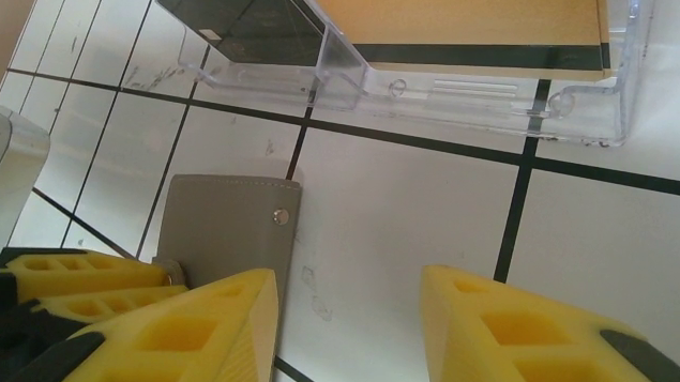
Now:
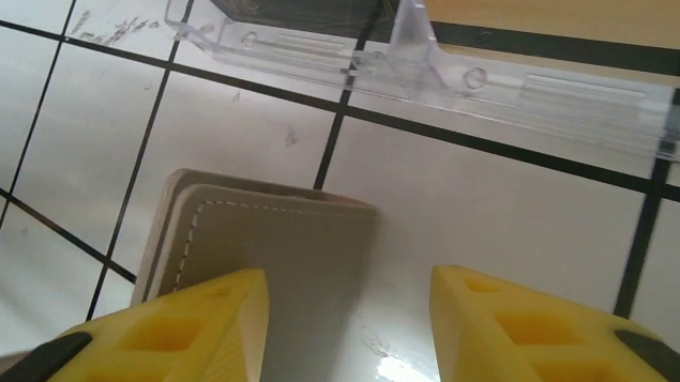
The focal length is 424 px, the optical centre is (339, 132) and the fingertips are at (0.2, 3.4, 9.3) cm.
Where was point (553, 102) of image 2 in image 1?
[452, 100]
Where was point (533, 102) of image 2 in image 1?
[438, 101]
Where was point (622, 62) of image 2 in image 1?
[493, 61]
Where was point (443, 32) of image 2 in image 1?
[365, 52]
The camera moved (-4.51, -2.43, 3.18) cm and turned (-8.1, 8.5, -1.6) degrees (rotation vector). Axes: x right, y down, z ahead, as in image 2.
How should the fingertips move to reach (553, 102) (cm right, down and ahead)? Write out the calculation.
Match in image 1: (452, 100)
Lens distortion: small
With the camera's turn undone = (452, 100) rotated by (8.1, -8.5, 1.6) degrees = (390, 43)
Parallax in x = 390 - 553 = -163 px
Pixels from centre = 390 - 339 = 51 px
Depth = (focal length * move right - pixels from centre * move ahead) / parallax = (424 * (-4.51) - 51 * 3.18) / (-163) = (-1912.24 - 162.18) / (-163) = -2074.42 / (-163) = 12.7 cm
Right of the camera = (x - centre x) * depth / focal length = (553 - 339) * 12.7 / 424 = 6.4 cm
Down from the camera = (y - centre y) * depth / focal length = (102 - 132) * 12.7 / 424 = -0.9 cm
From the fingertips = (right, down, depth) - fingertips = (6.4, -0.9, 12.7) - (0.2, 3.4, 9.3) = (6.2, -4.3, 3.4) cm
Would closing now pinch that exact spot? no
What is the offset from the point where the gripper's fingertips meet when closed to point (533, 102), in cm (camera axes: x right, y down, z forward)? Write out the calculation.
Match in image 1: (438, 101)
Lens distortion: small
With the camera's turn undone = (438, 101) rotated by (8.1, -8.5, 1.6) degrees = (376, 43)
Parallax in x = 376 - 533 = -157 px
Pixels from centre = 376 - 339 = 37 px
Depth = (focal length * move right - pixels from centre * move ahead) / parallax = (424 * (-4.51) - 37 * 3.18) / (-157) = (-1912.24 - 117.66) / (-157) = -2029.9 / (-157) = 12.9 cm
Right of the camera = (x - centre x) * depth / focal length = (533 - 339) * 12.9 / 424 = 5.9 cm
Down from the camera = (y - centre y) * depth / focal length = (102 - 132) * 12.9 / 424 = -0.9 cm
From the fingertips = (right, down, depth) - fingertips = (5.9, -0.9, 12.9) - (0.2, 3.4, 9.3) = (5.7, -4.3, 3.6) cm
Would closing now pinch that exact spot? no
